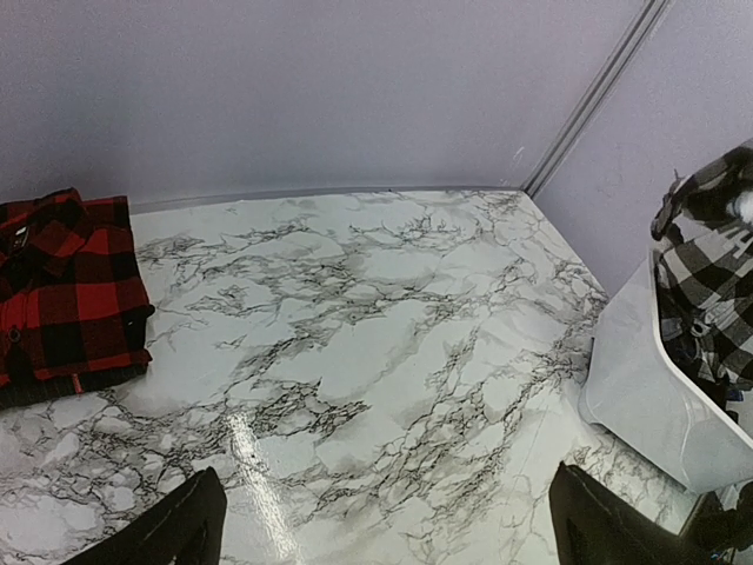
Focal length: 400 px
- As seen in the frame, on which horizontal side of the collar are the fingertips?
1. left
2. right
- 2
- The shirt at column 77, row 308 stays still: does the gripper need to go right to line up with it?
1. No
2. Yes
- 1
- Quick question: up or down in the image to get the gripper closer to the collar?
1. up
2. down
- 1
- Assess: does a 0.1 m forward motion of the gripper take the fingertips past the collar?
1. Yes
2. No
- 2
